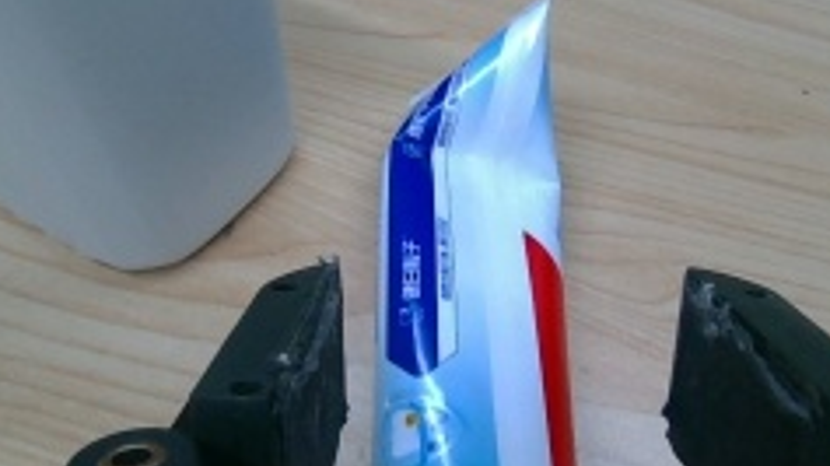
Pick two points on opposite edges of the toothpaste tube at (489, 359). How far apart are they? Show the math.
Actual span ~ 3.9 cm
Edge pixels: (379, 359), (565, 359)
Span in the image = 565 - 379 = 186 px
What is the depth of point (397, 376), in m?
0.144
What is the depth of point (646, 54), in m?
0.255
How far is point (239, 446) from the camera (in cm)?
7.6
